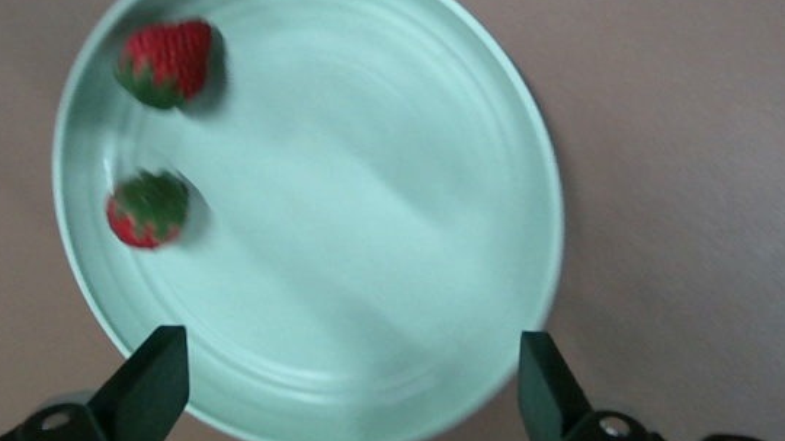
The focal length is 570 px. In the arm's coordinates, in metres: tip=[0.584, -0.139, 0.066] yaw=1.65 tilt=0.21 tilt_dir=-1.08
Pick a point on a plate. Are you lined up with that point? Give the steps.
Plate: pixel (356, 230)
Where the gripper would land: (395, 274)
Gap right in the image ≈ -0.016 m
Gap up in the image ≈ 0.018 m
Image right, in the arm's axes = (cos(yaw), sin(yaw)) = (cos(1.65), sin(1.65)) = (-0.079, 0.997)
Image up, in the arm's axes = (-sin(yaw), cos(yaw)) = (-0.997, -0.079)
Move = gap right × image right + gap up × image up = -0.016 × (-0.079, 0.997) + 0.018 × (-0.997, -0.079) = (-0.017, -0.017) m
Goal = tip + move = (0.584, -0.139) + (-0.017, -0.017) = (0.567, -0.156) m
Distance to move = √((-0.017)² + (-0.017)²) = 0.024 m
Lined up (within 0.02 m)? 0.024 ≥ 0.02, so no
